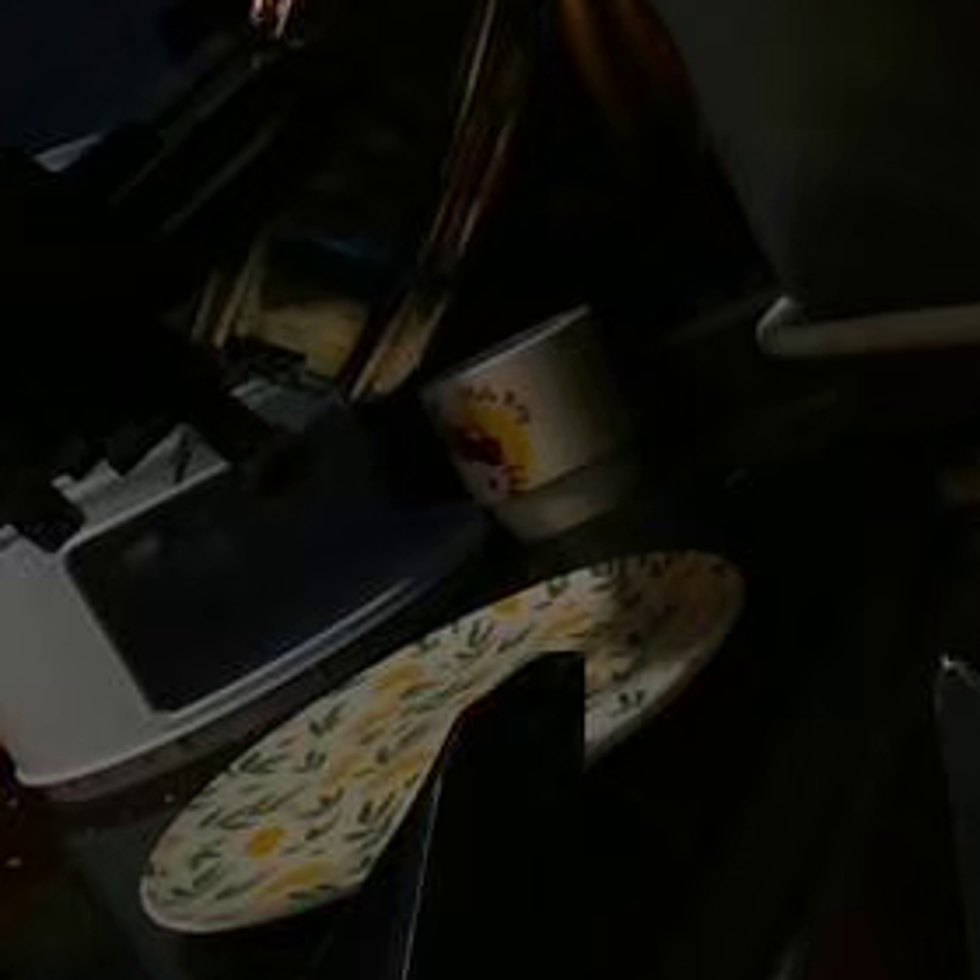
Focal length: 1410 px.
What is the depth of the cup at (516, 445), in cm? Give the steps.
Actual size ≈ 7.4 cm
Opposite edges: (460, 474), (620, 395)
Size in the image = √((620 − 460)² + (474 − 395)²) = 178 px
Depth = focal length × actual size / size in the image = 1410 × 7.4 / 178 = 58.6 cm
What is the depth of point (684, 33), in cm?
46.1
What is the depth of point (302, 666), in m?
0.526
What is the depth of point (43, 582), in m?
0.509
